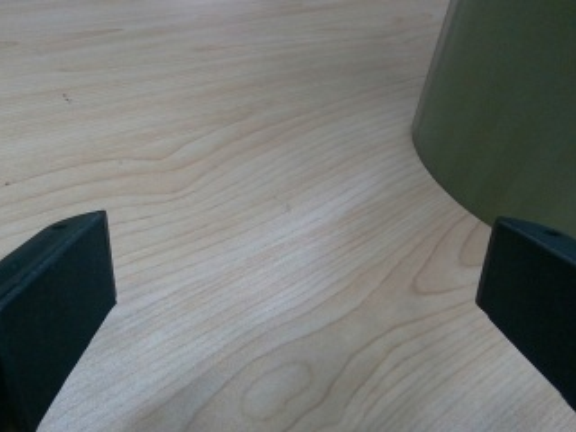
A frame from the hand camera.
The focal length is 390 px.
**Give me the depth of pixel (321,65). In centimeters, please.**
28.4 centimeters

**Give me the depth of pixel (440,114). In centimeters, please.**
19.6 centimeters

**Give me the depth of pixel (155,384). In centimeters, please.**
11.4 centimeters

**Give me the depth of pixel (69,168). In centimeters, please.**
17.3 centimeters

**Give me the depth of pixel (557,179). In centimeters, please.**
15.7 centimeters

